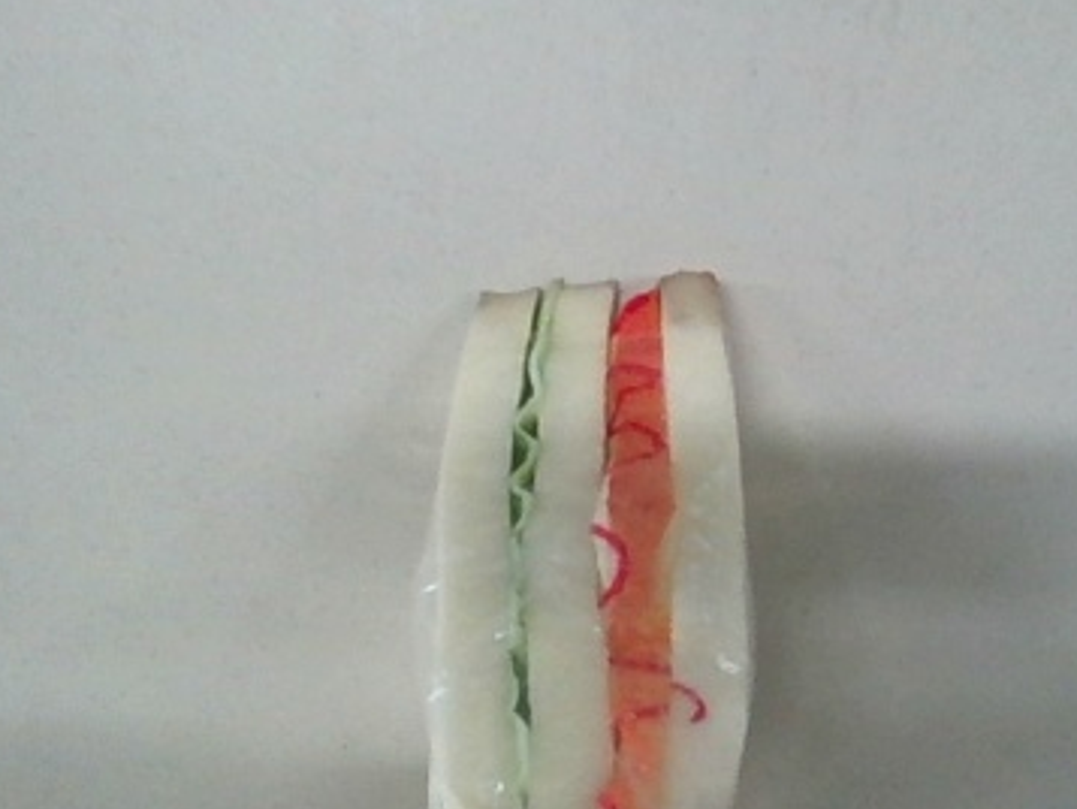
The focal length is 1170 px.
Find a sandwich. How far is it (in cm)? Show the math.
Pixel: (589, 792)
Edge pixels: (430, 762), (741, 756)
Size in the image = √((741 − 430)² + (762 − 756)²) = 311 px
True size ≈ 4.6 cm
Distance from the camera = focal length × true size / size in the image = 1170 × 4.6 / 311 = 17.3 cm
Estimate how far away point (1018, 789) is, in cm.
25.5
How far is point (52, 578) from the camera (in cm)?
23.4
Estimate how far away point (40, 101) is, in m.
0.212
